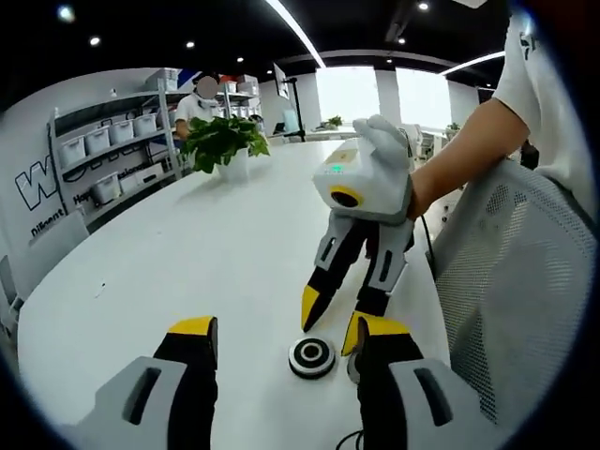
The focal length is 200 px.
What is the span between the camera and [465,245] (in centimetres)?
19.9

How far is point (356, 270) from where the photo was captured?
26.4 cm

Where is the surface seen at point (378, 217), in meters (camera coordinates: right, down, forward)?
(0.072, -0.010, 0.163)

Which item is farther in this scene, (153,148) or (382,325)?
(153,148)

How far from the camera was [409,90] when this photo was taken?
3.776 meters

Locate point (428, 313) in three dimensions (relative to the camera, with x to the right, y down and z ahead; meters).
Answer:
(0.155, 0.099, 0.178)

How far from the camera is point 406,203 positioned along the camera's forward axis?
5.73 inches

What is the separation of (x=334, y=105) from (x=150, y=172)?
474.8 centimetres

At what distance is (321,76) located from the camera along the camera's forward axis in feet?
14.006

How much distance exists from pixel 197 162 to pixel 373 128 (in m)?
0.745

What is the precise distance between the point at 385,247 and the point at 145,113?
3.191 metres

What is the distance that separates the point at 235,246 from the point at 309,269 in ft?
0.498

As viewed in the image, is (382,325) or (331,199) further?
(331,199)

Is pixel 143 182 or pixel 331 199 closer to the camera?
pixel 331 199

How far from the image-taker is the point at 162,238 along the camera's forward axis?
0.417m

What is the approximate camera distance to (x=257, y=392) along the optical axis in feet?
0.435

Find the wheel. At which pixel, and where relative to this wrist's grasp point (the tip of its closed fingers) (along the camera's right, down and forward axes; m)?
(311, 357), offset (0.010, 0.054, 0.031)

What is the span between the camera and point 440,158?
0.198 metres
